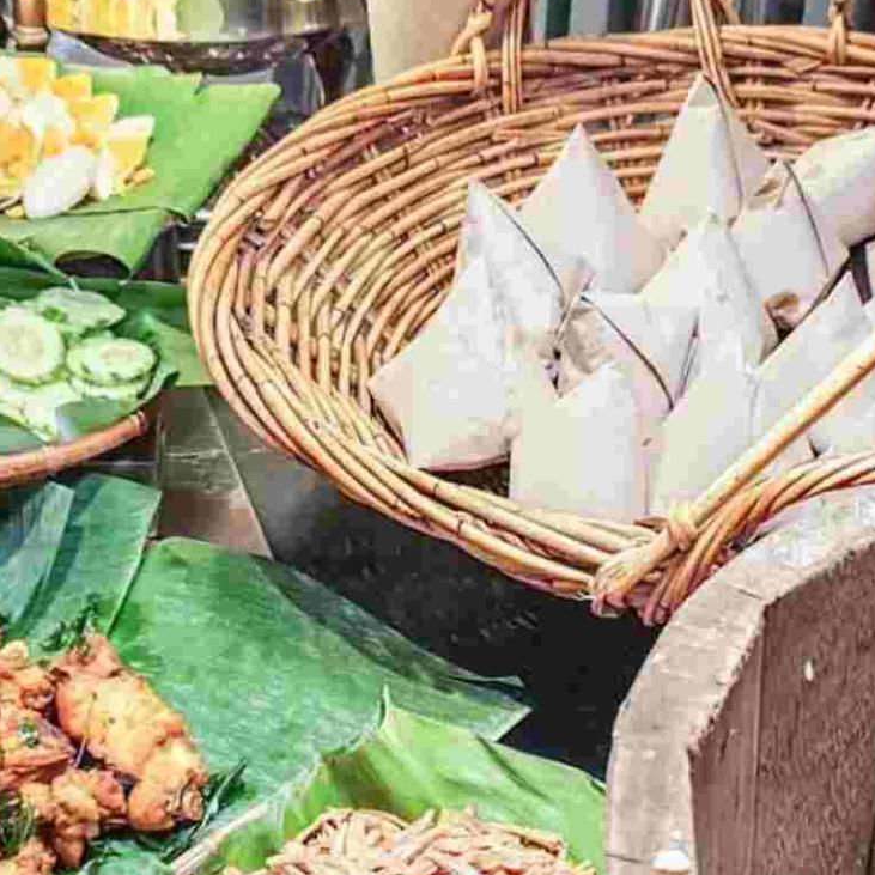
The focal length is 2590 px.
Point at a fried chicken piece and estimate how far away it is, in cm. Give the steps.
Pixel: (129, 734)
Edge pixels: (70, 651), (193, 819)
Size in the image = √((193 − 70)² + (819 − 651)²) = 208 px
True size ≈ 10.4 cm
Distance = focal length × true size ÷ size in the image = 2590 × 10.4 ÷ 208 = 129.5 cm
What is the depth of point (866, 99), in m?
1.510
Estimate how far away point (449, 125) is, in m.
1.516
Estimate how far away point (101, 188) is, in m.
1.663
